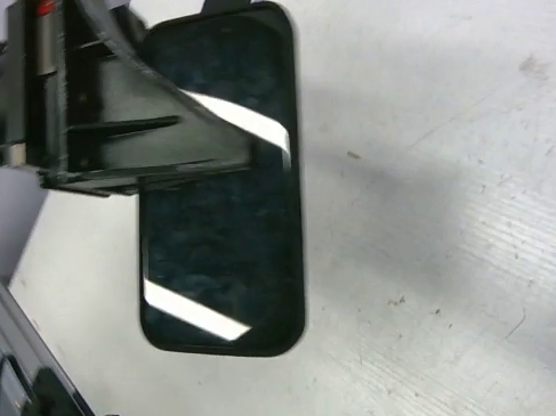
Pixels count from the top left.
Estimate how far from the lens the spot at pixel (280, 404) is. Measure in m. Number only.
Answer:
0.351
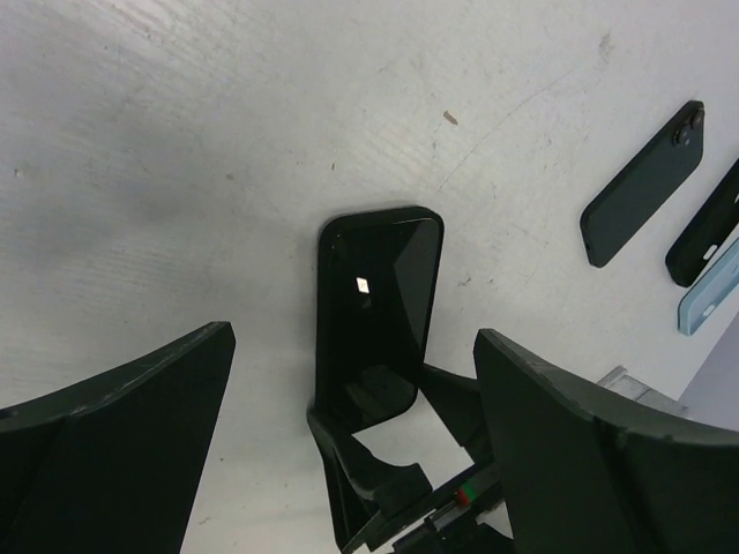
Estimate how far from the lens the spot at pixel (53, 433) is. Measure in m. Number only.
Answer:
0.066
